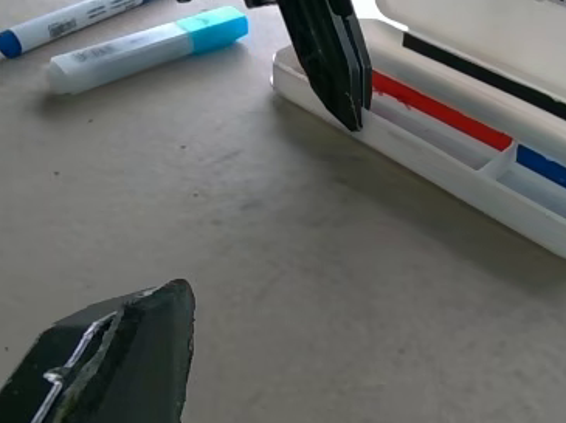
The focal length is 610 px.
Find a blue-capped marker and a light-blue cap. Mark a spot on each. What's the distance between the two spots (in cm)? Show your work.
Blue-capped marker: pixel (76, 72), depth ~ 29.8 cm
Light-blue cap: pixel (217, 27), depth ~ 34.1 cm
Difference across the image ~ 7.1 cm
Depth difference = 34.1 - 29.8 = 4.3 cm
Total distance = sqrt(difference across the image**2 + depth difference**2) = sqrt(7.1**2 + 4.3**2) = 8.3 cm
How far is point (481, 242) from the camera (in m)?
0.248
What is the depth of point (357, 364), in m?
0.201
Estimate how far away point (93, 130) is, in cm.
28.4
